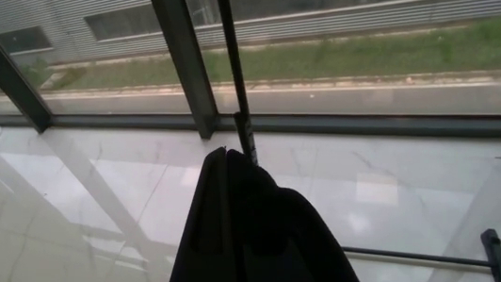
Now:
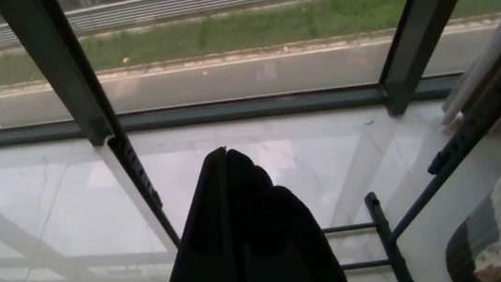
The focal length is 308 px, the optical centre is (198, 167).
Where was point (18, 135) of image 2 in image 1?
[144, 121]
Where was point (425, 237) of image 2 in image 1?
out of view
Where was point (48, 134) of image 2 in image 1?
[168, 124]
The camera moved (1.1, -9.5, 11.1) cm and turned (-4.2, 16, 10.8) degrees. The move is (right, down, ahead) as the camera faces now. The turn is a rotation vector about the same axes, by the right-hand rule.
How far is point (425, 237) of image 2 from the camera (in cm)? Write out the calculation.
Same point in image 1: out of view, so can't triangulate
Depth ~ 73.6 cm
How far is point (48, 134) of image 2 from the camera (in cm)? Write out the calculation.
Same point in image 1: (168, 124)
Lens distortion: small
Corrected for the turn = (168, 124) rotated by (4.2, -16, -10.8) degrees = (65, 112)
Shift in y = 112 - 134 = -22 px
Pixels from centre = 112 - 167 = -55 px
Depth = (focal length * move down - pixels from centre * move ahead) / shift = (308 * (-9.5) - (-55) * 11.1) / (-22) = (-2926 - (-610.5)) / (-22) = -2315.5 / (-22) = 105.2 cm
